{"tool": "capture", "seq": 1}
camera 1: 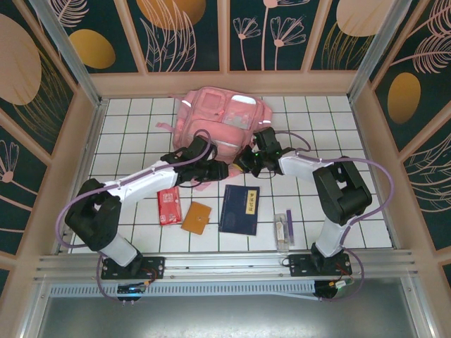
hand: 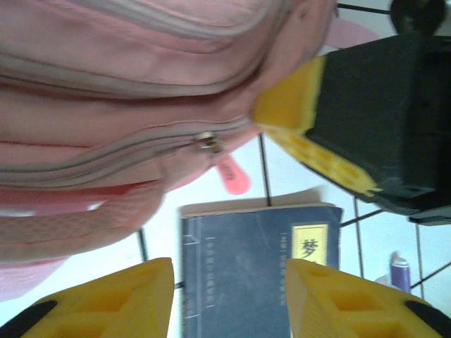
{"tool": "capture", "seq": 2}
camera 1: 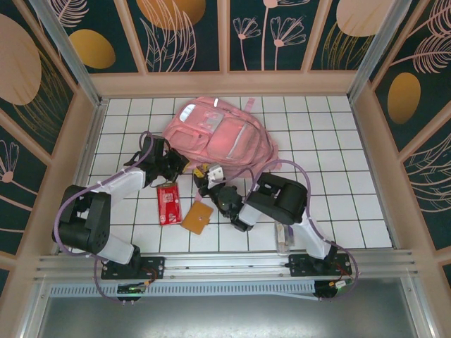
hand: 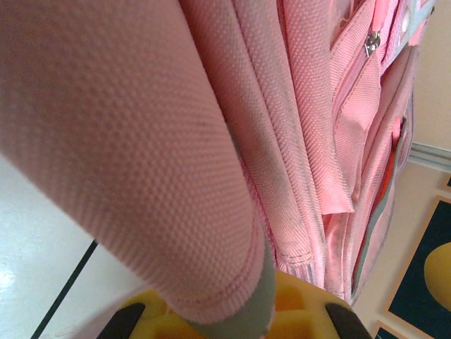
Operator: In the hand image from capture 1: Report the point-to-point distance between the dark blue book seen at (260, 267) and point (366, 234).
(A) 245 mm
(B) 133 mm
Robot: B
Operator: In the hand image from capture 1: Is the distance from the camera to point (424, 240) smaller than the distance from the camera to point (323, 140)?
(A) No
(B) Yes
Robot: A
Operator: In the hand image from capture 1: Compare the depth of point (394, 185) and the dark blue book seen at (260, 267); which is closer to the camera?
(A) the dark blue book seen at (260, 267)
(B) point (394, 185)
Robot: B
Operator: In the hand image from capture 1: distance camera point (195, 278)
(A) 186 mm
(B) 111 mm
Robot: A
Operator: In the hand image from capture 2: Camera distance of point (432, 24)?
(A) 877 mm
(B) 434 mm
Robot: B
